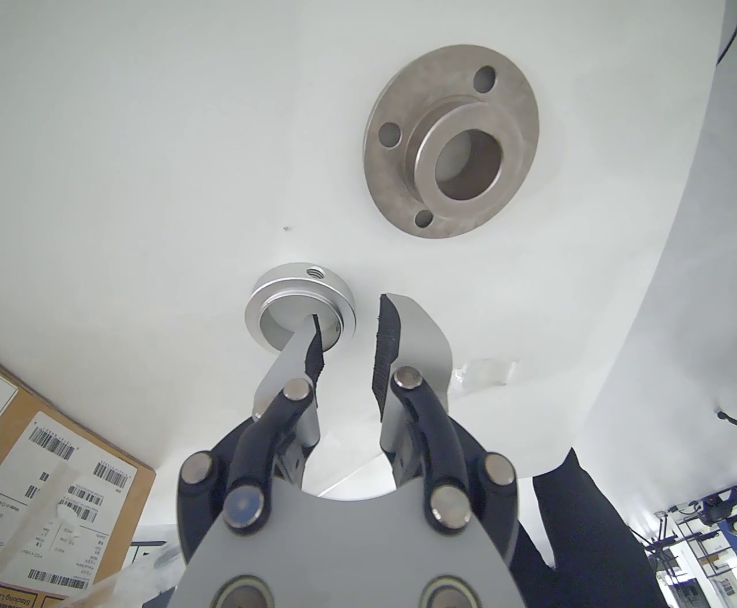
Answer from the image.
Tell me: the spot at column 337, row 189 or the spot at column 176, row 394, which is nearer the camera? The spot at column 337, row 189
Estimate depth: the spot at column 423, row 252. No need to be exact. Approx. 11 centimeters
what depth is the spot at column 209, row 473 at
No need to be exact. Approx. 7 centimeters
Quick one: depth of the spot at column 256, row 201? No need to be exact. Approx. 10 centimeters
